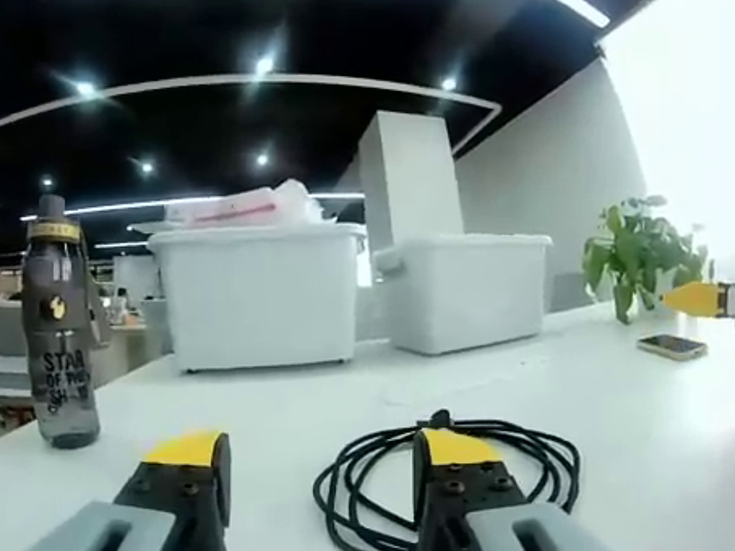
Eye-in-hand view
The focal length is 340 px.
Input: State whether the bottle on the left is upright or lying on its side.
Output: The bottle is standing upright.
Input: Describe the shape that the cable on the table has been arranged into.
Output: The cable is coiled into rounded loops.
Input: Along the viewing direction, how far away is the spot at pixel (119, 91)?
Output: Looks like 6.4 feet.
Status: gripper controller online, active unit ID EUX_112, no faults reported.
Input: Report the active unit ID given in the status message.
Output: The active unit ID is EUX_112.
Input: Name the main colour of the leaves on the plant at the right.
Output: The plant's leaves are green.
